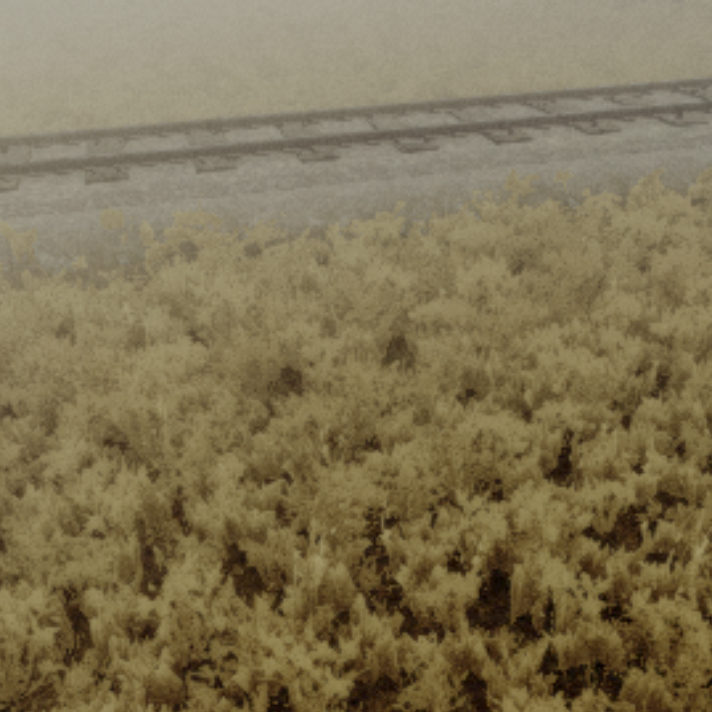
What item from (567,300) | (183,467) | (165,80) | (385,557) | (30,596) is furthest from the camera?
(165,80)

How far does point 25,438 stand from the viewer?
6674 mm

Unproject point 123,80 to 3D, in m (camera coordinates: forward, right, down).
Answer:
(18.84, -5.10, -6.01)

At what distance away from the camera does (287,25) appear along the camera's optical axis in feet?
83.1

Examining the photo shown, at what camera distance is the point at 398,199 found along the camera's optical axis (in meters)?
10.5

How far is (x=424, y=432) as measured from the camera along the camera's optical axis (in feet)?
21.1

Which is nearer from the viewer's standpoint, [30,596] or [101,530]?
[30,596]

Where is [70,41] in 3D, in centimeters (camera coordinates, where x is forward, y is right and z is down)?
(2265, -751, -825)

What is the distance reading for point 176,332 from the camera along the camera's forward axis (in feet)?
26.3

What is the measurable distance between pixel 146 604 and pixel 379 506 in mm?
1678

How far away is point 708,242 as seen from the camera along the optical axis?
31.2 feet

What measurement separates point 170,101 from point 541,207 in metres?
8.53

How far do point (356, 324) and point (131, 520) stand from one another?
2.93 m

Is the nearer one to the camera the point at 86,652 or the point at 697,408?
the point at 86,652

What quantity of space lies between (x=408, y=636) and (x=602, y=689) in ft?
3.59

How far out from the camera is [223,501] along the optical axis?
5.54 meters

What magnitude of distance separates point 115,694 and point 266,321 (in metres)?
3.81

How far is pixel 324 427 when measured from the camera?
6.29m

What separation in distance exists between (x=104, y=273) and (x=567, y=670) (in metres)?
6.52

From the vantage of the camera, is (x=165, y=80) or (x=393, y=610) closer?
(x=393, y=610)

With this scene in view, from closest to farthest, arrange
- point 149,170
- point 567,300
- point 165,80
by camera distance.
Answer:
point 567,300
point 149,170
point 165,80

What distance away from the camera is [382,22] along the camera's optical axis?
26220 mm

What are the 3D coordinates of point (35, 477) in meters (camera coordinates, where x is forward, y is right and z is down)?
(6.51, -2.45, 0.94)
